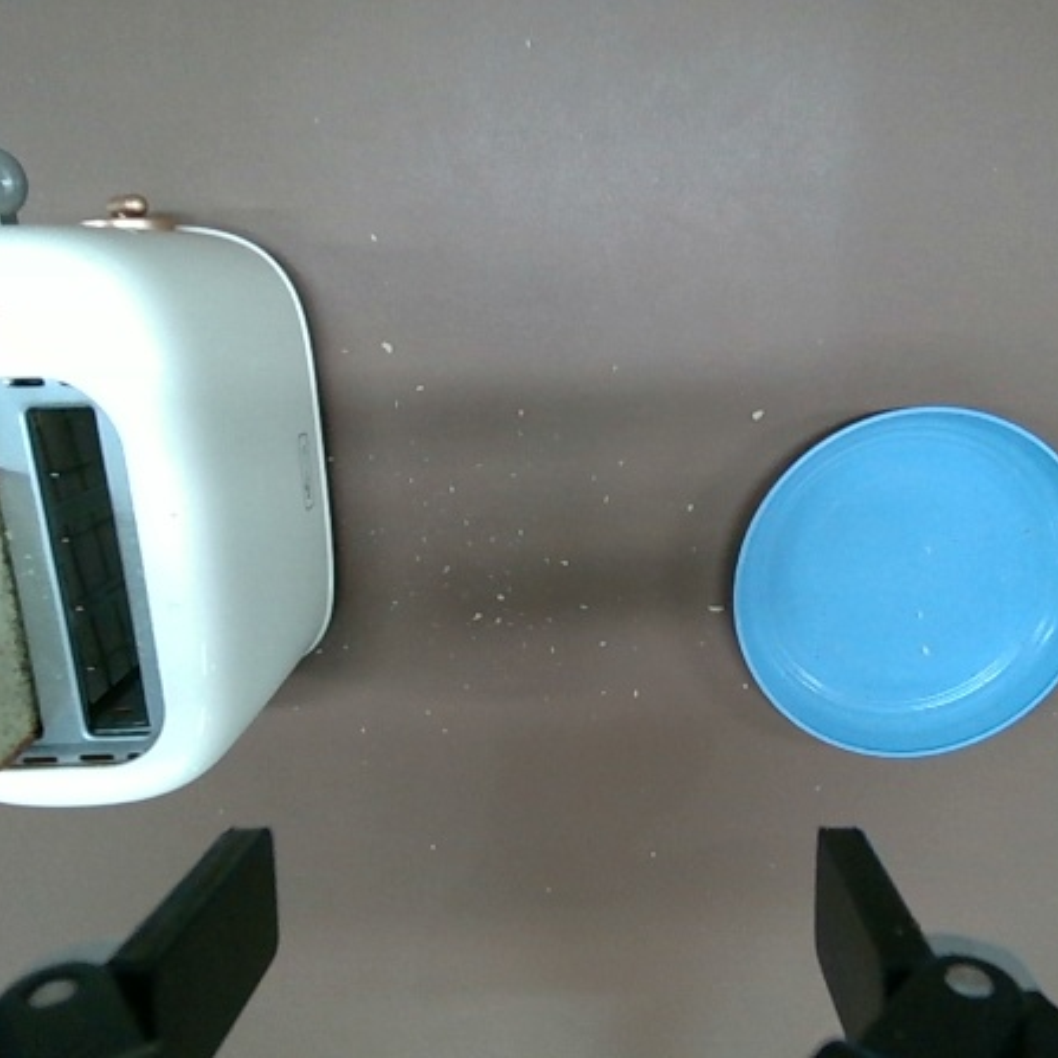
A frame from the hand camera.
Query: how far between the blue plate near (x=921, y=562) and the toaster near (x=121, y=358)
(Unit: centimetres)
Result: 39.8
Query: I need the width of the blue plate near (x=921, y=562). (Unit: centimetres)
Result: 19.8
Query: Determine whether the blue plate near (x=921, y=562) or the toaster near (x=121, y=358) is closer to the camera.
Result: toaster
